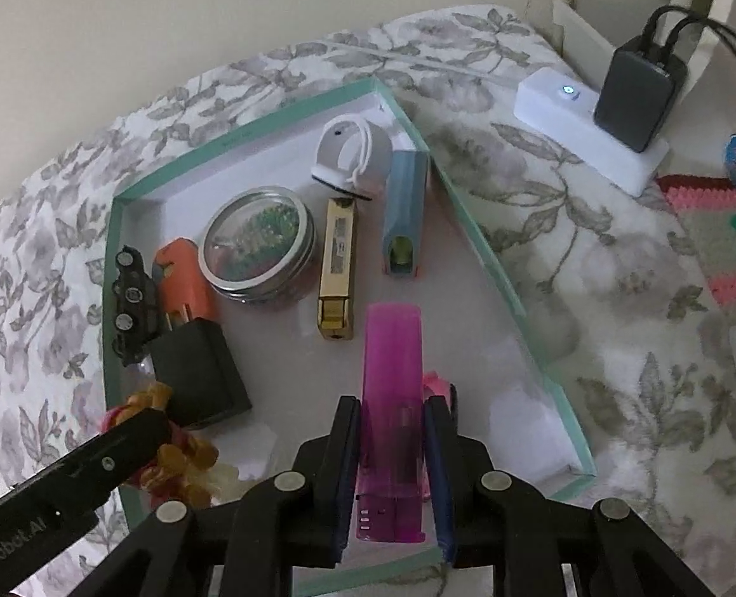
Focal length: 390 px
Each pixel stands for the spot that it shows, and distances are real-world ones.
Distance, the spot at <108, 407> to the spot at <670, 351>? No need to be exact.
Answer: 33 cm
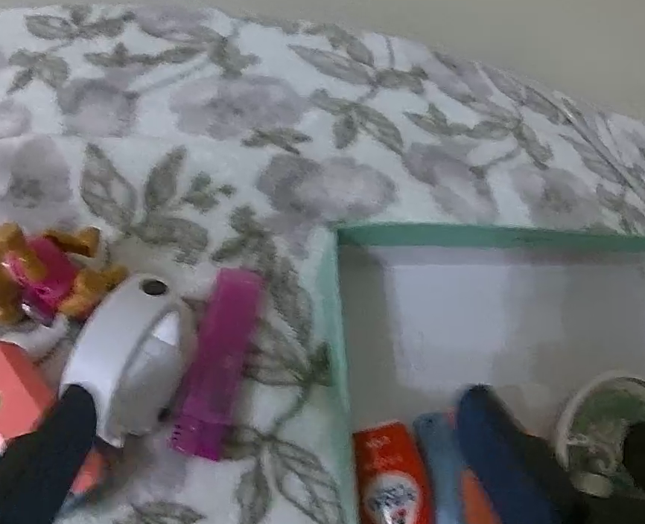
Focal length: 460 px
Distance, the spot at <440, 275> to the spot at <576, 422>? No need to be exact.
Answer: 10 cm
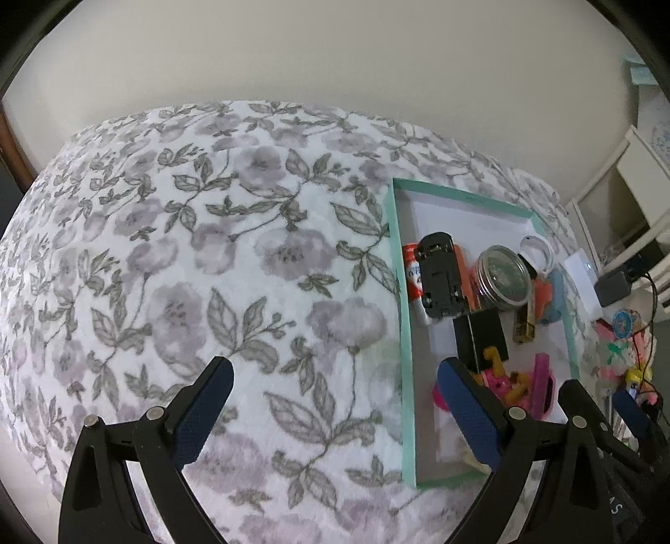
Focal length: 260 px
Distance, the spot at <264, 370> to the spot at <335, 115>? No need to be exact.
Answer: 38 cm
